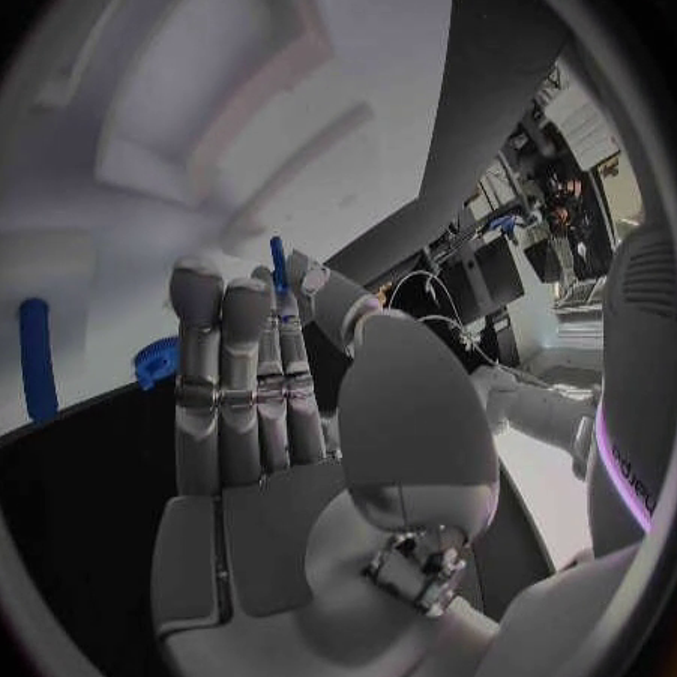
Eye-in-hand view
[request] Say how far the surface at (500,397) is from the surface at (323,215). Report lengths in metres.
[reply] It's about 0.438 m.
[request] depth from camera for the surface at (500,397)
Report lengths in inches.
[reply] It's 13.5 in away.
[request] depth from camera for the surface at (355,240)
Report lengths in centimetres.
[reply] Maybe 26.3 cm.
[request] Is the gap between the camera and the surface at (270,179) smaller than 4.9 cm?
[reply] No
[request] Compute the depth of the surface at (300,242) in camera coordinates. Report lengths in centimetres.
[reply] It's about 17.5 cm away.
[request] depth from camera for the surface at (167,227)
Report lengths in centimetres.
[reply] 7.3 cm, roughly.
